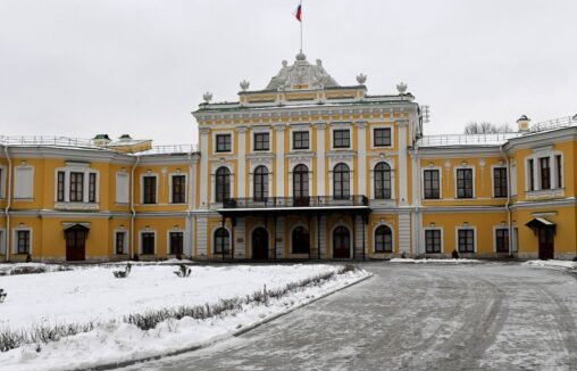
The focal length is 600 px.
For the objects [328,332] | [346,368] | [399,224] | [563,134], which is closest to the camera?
[346,368]

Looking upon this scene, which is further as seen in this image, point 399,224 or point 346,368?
point 399,224

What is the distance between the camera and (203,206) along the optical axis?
138 feet

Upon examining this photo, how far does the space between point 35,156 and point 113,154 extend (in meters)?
4.65

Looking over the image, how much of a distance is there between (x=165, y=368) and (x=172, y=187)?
36245mm

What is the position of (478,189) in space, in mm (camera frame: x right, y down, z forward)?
(12515, 256, 38355)

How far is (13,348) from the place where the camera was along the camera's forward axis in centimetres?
787

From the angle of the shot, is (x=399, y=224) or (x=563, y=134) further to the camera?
(x=399, y=224)

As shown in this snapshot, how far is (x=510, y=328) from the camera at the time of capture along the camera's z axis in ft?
30.4

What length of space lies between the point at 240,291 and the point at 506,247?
2685 centimetres

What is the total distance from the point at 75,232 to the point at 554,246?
30121mm

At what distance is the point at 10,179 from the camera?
3980 cm

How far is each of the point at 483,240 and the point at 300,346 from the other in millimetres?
31965

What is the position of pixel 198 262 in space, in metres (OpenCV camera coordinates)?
(-5.56, 4.77, 37.78)

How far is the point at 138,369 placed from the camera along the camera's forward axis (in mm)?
7252

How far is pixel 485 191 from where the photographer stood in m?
38.2

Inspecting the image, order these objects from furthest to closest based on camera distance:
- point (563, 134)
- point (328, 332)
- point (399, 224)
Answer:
point (399, 224) > point (563, 134) > point (328, 332)

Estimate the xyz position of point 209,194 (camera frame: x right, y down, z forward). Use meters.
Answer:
(-5.40, 0.59, 42.02)

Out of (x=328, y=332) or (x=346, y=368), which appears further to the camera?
(x=328, y=332)

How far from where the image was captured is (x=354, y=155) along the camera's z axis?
40.1 meters

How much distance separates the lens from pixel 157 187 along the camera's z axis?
141 feet

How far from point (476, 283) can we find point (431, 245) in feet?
69.6

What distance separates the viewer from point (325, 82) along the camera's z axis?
43.1m
